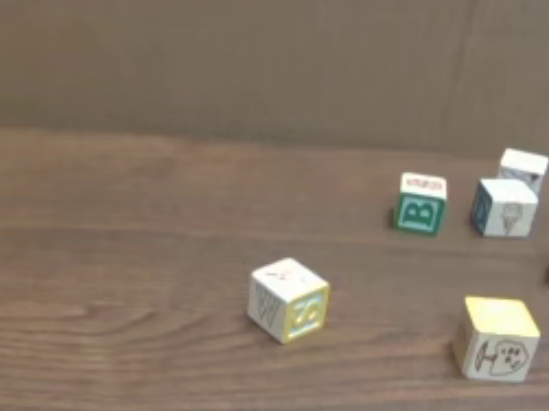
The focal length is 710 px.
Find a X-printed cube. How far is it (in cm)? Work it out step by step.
Pixel: (423, 189)
Edge pixels: (417, 231), (425, 176)
Size in pixels = sqrt((425 - 417)^2 + (231 - 176)^2) = 56 px
True size: about 3.7 cm
Depth = focal length * true size / size in pixels = 710 * 3.7 / 56 = 46.9 cm
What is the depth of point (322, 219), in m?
0.502
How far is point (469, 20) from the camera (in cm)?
55.8
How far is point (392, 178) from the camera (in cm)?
56.2
